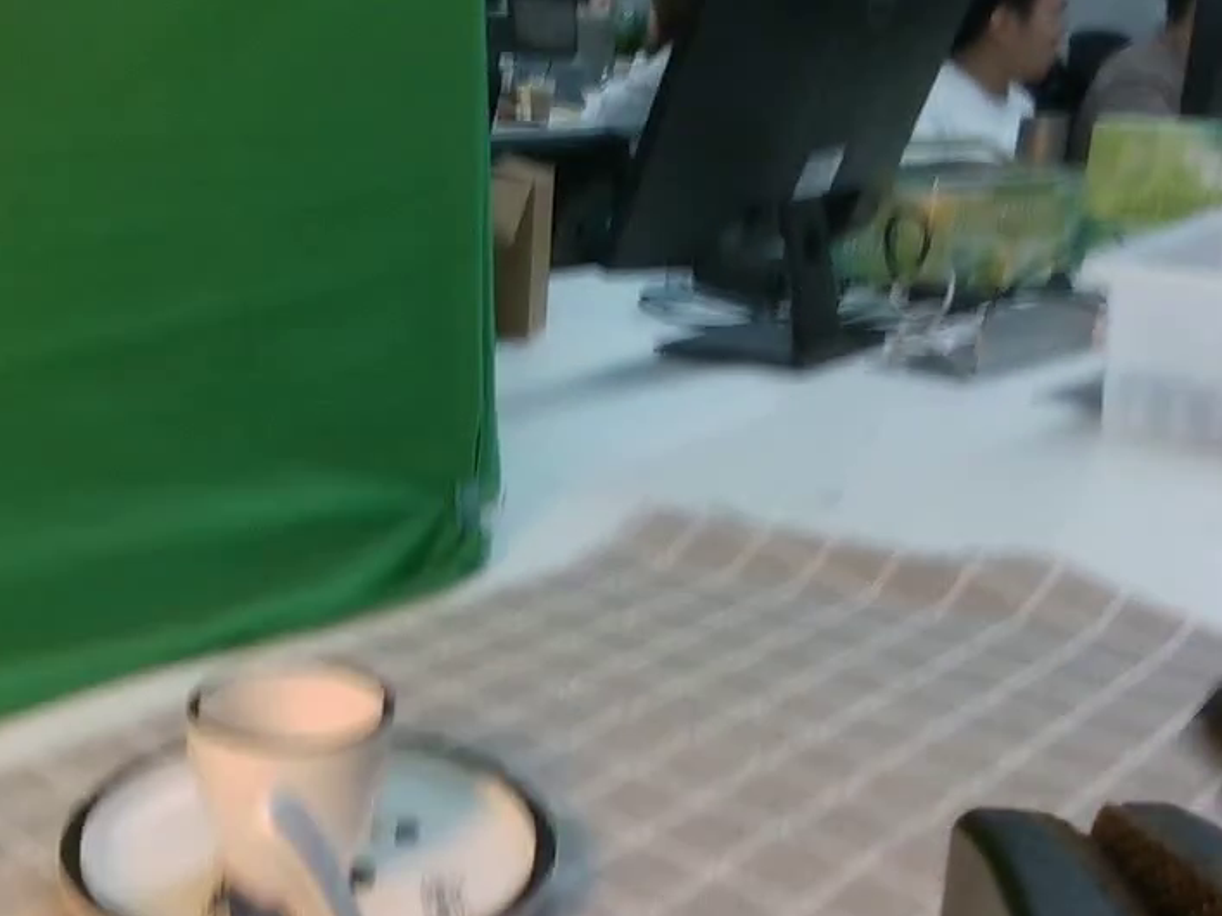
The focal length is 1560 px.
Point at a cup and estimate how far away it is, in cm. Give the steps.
Location: (291, 726)
Edges: (201, 792), (379, 792)
Size in pixels = 379 - 201 = 178 px
True size: about 6.5 cm
Distance = focal length * true size / size in pixels = 1560 * 6.5 / 178 = 57.0 cm
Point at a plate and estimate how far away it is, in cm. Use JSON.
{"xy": [460, 856], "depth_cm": 63.1}
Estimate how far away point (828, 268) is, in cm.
163.9
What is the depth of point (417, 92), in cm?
85.4
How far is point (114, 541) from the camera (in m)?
0.78
